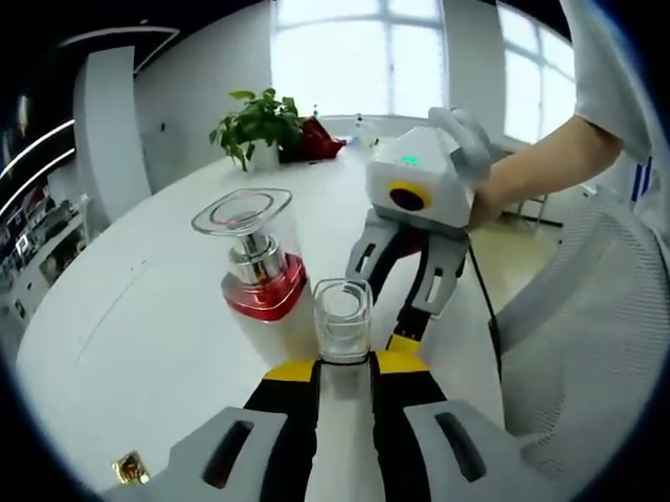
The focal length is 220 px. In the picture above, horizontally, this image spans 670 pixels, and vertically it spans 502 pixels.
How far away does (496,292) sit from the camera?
1.224 m

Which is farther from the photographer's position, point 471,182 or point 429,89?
point 429,89

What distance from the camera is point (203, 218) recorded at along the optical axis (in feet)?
0.254

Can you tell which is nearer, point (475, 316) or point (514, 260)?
point (475, 316)

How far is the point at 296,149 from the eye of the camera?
2.778 feet

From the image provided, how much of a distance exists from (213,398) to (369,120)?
1.559 m

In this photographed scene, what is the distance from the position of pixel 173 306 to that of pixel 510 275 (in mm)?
1896

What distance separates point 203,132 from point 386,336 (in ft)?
9.635

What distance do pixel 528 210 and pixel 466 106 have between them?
1442 millimetres

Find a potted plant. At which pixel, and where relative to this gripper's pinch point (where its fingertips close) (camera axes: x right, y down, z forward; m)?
[257, 126], offset (-0.282, -0.480, 0.515)

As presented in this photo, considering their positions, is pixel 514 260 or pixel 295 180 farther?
pixel 514 260

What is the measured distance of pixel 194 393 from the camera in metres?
0.153

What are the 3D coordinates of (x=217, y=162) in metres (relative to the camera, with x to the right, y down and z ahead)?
(-0.754, -0.543, 1.142)

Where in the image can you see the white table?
(136, 324)

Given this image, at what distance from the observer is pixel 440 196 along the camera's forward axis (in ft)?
0.385

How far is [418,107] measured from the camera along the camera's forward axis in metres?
1.773

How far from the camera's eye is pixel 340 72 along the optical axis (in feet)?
5.471

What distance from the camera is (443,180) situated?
10.9cm

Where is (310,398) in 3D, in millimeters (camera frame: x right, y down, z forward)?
(-12, 58, 73)
